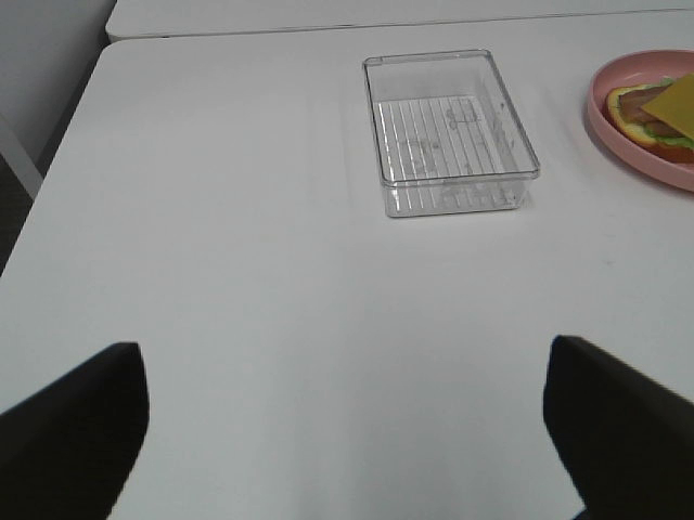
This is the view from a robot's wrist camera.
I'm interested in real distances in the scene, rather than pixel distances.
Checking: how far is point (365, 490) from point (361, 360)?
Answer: 8.8 cm
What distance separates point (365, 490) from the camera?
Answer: 33.1 cm
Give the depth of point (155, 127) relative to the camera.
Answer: 57.5 cm
